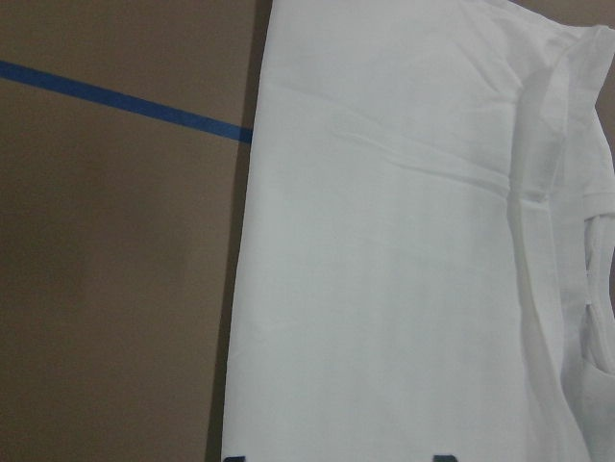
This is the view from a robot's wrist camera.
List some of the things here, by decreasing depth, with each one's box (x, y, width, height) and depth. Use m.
- white cloth: [222, 0, 393, 462], 0.339 m
- blue tape strip: [0, 61, 253, 82], 0.252 m

